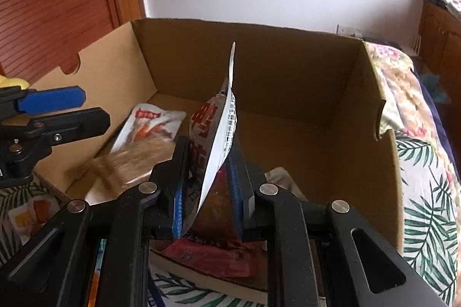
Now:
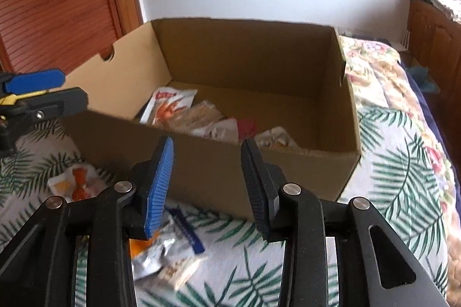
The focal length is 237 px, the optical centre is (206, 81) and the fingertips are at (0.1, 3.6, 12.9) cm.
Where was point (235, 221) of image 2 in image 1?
[213, 293]
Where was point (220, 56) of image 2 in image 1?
[215, 70]
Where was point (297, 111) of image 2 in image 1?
[306, 143]
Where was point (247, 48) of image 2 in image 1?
[248, 61]
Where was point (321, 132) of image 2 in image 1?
[333, 172]
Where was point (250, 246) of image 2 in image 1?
out of view
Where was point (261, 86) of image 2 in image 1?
[264, 107]
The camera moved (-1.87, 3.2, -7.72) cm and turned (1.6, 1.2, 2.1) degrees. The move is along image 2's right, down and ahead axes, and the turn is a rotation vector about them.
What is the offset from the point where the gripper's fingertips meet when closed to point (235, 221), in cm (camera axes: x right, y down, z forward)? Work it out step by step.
Same point in image 1: (213, 293)
Lens distortion: too large to triangulate
Depth by eye: about 20.6 cm
Right of the camera: about 2.9 cm
Down from the camera: about 14.0 cm
Offset = (right, down, depth) - fingertips = (2.9, 14.0, 20.6) - (0.1, 3.6, 12.9) = (2.8, 10.4, 7.7) cm
Between the fingers? no
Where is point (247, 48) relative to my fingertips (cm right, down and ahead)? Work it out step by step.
Same point in image 1: (248, 61)
Lens distortion: small
With the camera's turn undone = (248, 61) rotated by (-1.6, -1.2, -2.1) degrees = (242, 66)
Shift in y = 66 - 48 = 18 px
Pixels from centre = 66 - 81 = -15 px
Depth = (focal length * move down - pixels from centre * move ahead) / shift = (237 * 3.2 - (-15) * (-7.72)) / 18 = (758.4 - 115.8) / 18 = 642.6 / 18 = 35.7 cm
Right of the camera = (x - centre x) * depth / focal length = (247 - 206) * 35.7 / 237 = 6.2 cm
Down from the camera = (y - centre y) * depth / focal length = (48 - 81) * 35.7 / 237 = -5.0 cm
Offset = (right, down, depth) - fingertips = (6.2, -5.0, 35.7) - (0.1, 3.6, 12.9) = (6.1, -8.6, 22.8) cm
Between the fingers? no
